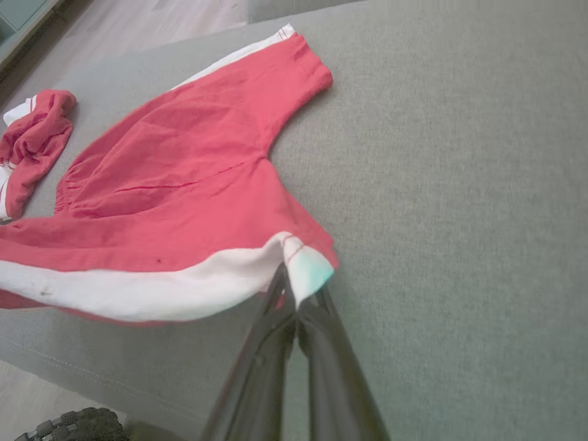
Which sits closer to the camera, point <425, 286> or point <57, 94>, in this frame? point <425, 286>
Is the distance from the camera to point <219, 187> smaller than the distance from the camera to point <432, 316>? no
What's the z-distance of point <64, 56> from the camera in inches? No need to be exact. roughly 69 inches
